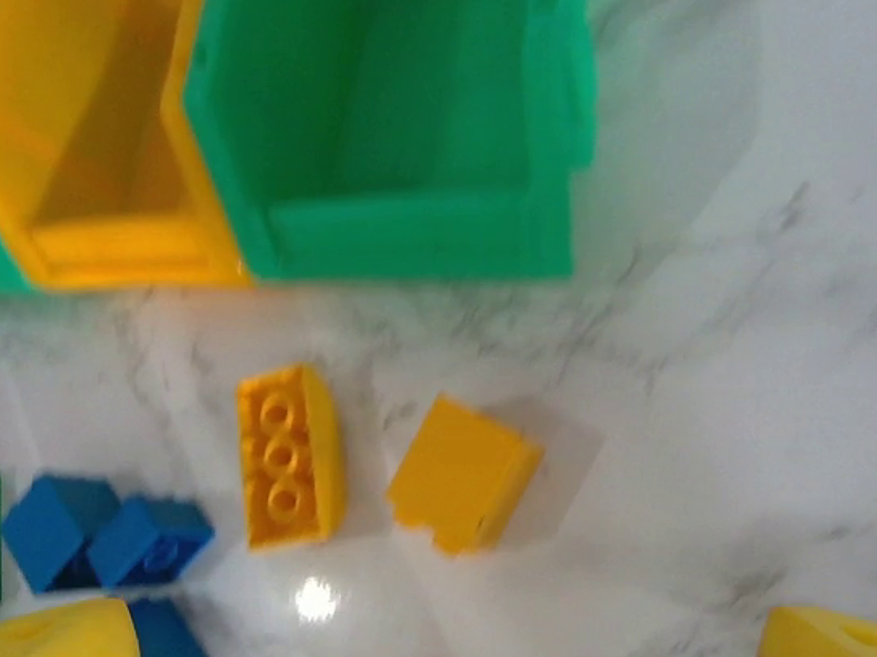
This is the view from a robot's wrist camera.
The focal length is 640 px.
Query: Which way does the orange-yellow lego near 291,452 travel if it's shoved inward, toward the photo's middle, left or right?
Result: Right.
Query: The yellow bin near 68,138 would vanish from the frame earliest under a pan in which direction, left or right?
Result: Right.
